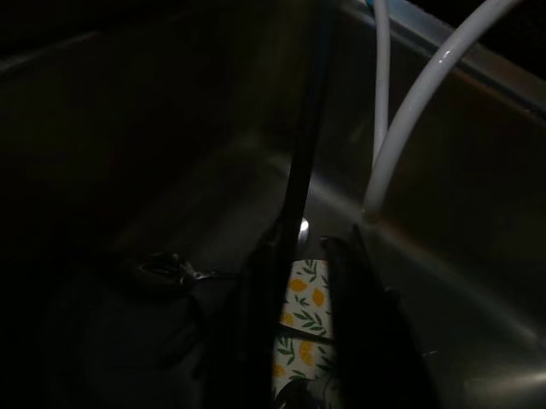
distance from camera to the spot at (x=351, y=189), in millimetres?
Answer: Estimated at 375 mm.
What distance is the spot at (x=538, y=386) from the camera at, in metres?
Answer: Around 0.316 m.
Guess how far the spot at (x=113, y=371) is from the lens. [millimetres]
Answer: That's 239 mm.
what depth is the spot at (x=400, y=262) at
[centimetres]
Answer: Looks like 36.7 cm.
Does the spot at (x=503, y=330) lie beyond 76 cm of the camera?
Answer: no
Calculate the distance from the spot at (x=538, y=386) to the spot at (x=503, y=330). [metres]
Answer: About 0.051 m.
